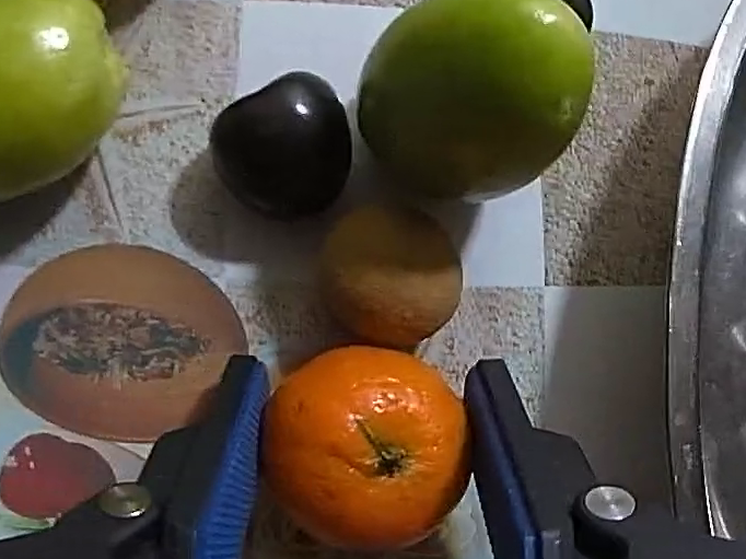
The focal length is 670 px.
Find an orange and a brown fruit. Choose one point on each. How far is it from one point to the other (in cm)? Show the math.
Orange: pixel (361, 432), depth ≈ 10.2 cm
Brown fruit: pixel (392, 269), depth ≈ 11.6 cm
Gap in the image plane ≈ 2.5 cm
Depth gap = 11.6 - 10.2 = 1.4 cm
Distance = sqrt(gap in the image plane^2 + depth gap^2) = sqrt(2.5^2 + 1.4^2) = 2.9 cm
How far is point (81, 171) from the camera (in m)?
0.133
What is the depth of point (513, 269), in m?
0.139
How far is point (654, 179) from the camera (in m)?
0.147
